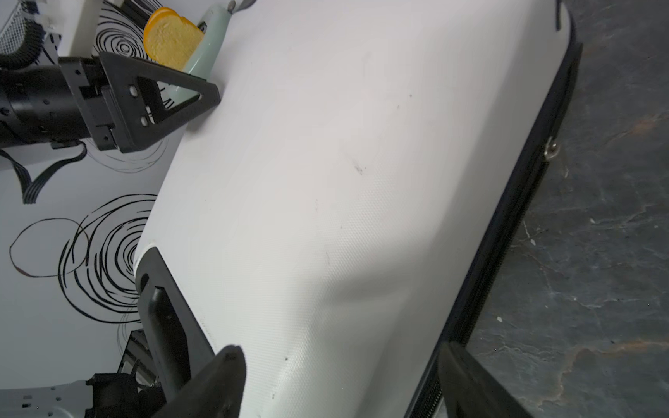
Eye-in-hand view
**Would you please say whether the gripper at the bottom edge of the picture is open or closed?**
It is open.

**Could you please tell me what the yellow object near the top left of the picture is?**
It looks like a yellow sponge.

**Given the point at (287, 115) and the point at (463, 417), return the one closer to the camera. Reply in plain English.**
Of the two, the point at (287, 115) and the point at (463, 417), the one nearest the camera is the point at (463, 417).

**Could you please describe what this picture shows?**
A large white object with a black zipper-like edge lies near a dark, marble-patterned surface, with black robot gripper parts, a yellow and pale green item, and black swirl patterns on a light background around it.

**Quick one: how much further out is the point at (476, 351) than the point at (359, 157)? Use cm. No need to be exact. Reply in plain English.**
Along the optical axis, the point at (476, 351) is offset behind the point at (359, 157) by 13 cm.

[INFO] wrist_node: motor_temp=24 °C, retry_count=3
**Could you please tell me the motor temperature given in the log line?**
The motor temperature in the log line is 24 °C.

